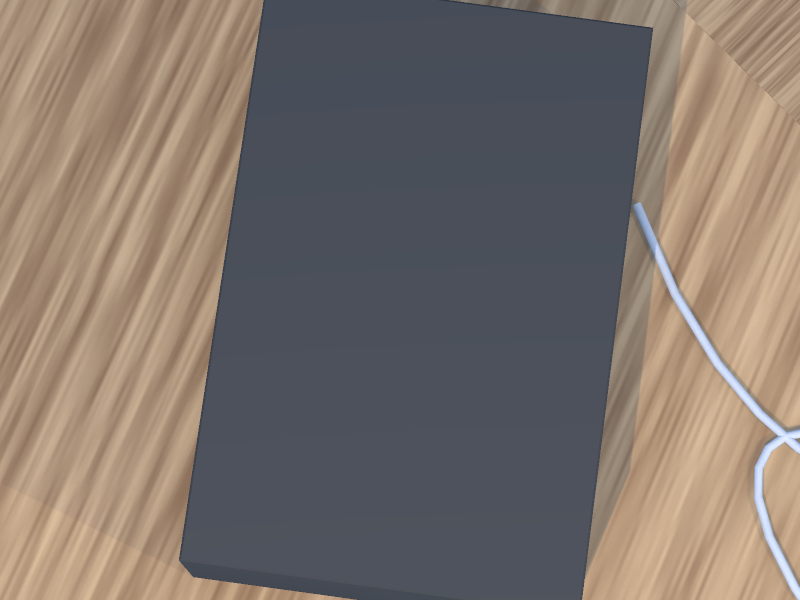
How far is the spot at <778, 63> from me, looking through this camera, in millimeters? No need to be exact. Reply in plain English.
It's roughly 1037 mm from the lens.
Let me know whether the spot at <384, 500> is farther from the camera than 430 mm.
Yes
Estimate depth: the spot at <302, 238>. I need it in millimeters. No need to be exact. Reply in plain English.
Roughly 944 mm from the viewpoint.
